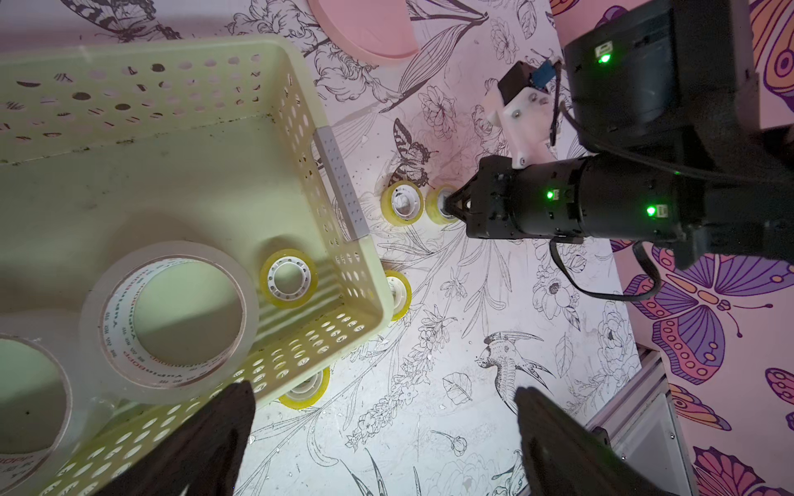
> How far ahead along the tool axis is the small yellow roll seen at (x=401, y=200) from the TCP?
~0.243 metres
> What planar move lines the claw up with the pink scoop, no forward motion?
Left 0.018 metres and up 0.151 metres
> How far apart sideways are the gripper tips and the small yellow roll seen at (x=401, y=200), and in what direction?
Right 0.019 metres
